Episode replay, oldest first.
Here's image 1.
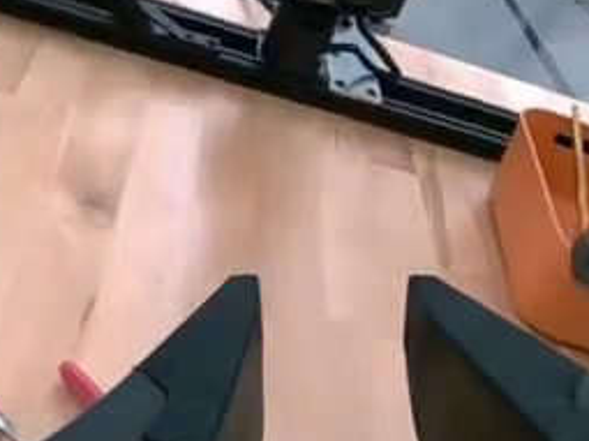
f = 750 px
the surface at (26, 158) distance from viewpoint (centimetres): 48.9
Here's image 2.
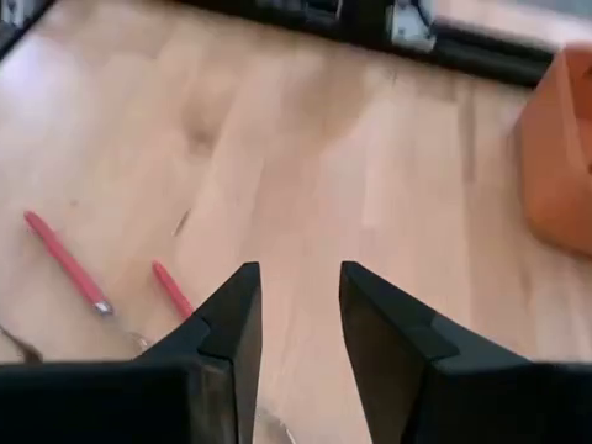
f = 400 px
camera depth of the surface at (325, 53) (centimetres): 46.8
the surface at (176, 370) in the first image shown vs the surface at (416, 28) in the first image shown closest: surface at (176, 370) in the first image shown
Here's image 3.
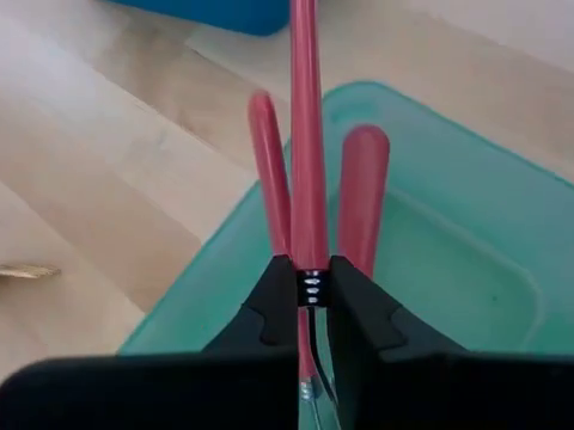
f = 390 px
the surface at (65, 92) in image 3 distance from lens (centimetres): 26.1
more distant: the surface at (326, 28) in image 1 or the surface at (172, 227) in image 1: surface at (326, 28) in image 1
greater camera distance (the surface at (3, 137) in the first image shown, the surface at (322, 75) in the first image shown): surface at (322, 75) in the first image shown
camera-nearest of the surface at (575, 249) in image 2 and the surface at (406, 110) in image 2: surface at (575, 249) in image 2
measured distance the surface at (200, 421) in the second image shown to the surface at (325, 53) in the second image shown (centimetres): 48.1
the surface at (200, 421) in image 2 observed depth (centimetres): 4.1
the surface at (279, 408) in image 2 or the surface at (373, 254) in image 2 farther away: surface at (373, 254) in image 2
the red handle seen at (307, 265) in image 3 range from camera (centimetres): 9.7
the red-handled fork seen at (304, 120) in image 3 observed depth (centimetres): 11.2
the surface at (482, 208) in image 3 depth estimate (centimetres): 19.2
